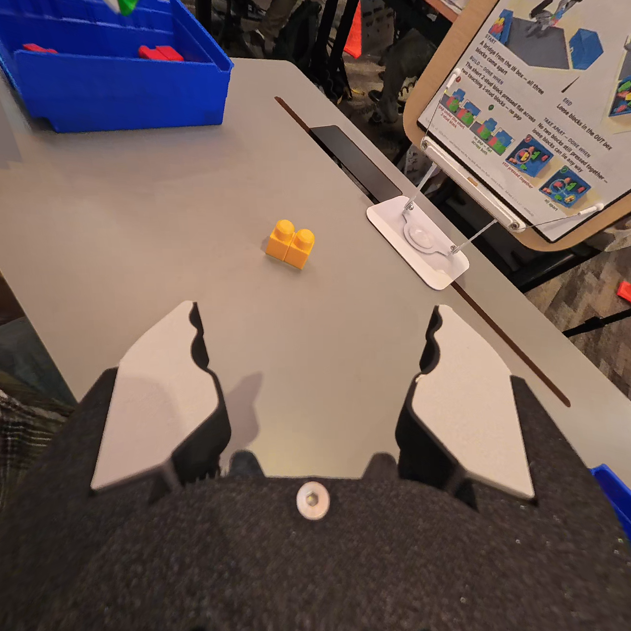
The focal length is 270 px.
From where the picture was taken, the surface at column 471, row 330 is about 4 inches away.
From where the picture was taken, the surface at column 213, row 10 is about 90 inches away.
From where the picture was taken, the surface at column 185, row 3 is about 88 inches away.
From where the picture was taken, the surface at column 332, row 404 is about 14 inches away.
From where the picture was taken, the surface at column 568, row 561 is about 2 inches away.
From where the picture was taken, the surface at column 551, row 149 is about 14 inches away.
